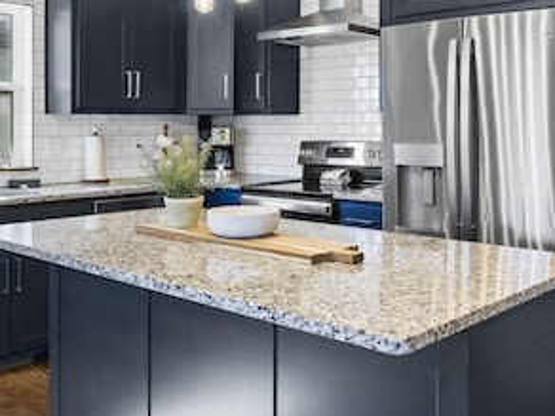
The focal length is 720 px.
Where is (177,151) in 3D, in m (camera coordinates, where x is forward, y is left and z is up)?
(2.75, 0.37, 0.22)

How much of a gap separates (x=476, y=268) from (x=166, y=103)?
3476 mm

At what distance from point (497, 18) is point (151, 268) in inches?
76.8

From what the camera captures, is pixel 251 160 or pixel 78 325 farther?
pixel 251 160

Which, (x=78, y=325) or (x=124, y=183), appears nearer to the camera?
(x=78, y=325)

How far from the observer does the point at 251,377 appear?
2084 millimetres

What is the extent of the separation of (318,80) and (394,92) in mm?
1580

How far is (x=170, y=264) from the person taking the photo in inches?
83.4

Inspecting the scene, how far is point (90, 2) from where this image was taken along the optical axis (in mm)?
4589

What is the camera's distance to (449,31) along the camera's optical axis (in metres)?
3.27

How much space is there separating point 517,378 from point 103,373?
1453 millimetres

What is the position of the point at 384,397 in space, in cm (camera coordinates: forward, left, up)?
(177, -26, -45)

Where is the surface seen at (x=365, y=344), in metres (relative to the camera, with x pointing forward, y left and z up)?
(1.46, -0.18, -0.27)

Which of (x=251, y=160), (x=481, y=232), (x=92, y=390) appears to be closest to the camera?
(x=92, y=390)

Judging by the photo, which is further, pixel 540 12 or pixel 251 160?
pixel 251 160

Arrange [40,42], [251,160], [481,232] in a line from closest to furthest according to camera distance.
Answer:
[481,232]
[40,42]
[251,160]

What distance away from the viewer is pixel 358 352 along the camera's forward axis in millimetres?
1818

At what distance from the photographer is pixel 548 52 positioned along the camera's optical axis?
2.95 meters

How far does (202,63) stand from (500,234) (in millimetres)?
2676

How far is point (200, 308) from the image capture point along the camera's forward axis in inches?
87.0

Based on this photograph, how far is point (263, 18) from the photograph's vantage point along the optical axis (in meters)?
4.98

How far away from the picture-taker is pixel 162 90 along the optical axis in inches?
200

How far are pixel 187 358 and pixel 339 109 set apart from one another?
297cm
